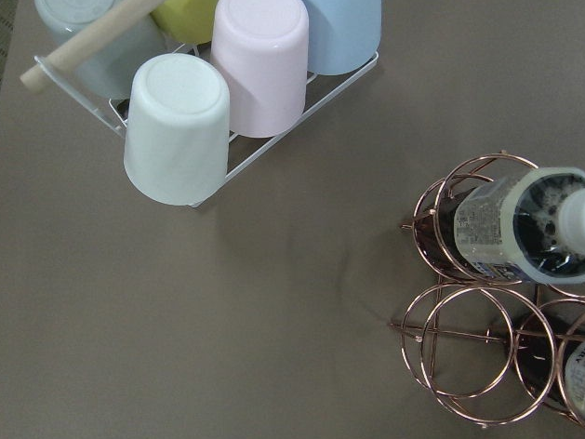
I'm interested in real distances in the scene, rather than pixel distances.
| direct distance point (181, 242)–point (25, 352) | 6.8 in |
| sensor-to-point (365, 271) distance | 15.3 in |
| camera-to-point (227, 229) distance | 15.7 in |
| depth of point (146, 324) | 15.3 in |
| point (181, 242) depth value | 15.7 in |
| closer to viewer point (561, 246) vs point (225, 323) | point (561, 246) |
